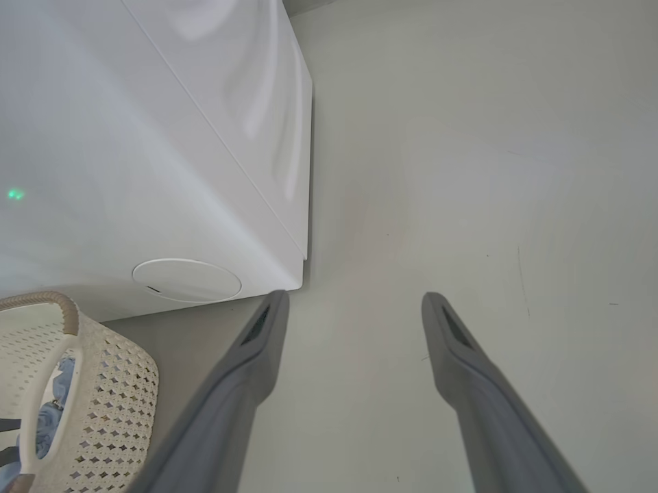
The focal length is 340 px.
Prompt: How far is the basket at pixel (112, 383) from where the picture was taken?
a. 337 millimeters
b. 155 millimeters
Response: a

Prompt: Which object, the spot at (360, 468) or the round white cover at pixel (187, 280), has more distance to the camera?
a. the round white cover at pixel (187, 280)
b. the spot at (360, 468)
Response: a

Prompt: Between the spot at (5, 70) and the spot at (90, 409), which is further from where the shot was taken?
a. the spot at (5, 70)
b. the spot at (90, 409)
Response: b

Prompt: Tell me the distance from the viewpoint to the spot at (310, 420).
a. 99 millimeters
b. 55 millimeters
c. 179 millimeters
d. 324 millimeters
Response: d

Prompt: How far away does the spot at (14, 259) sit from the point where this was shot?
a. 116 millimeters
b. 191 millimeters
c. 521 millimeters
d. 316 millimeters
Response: d

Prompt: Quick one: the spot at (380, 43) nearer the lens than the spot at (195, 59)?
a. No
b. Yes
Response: a

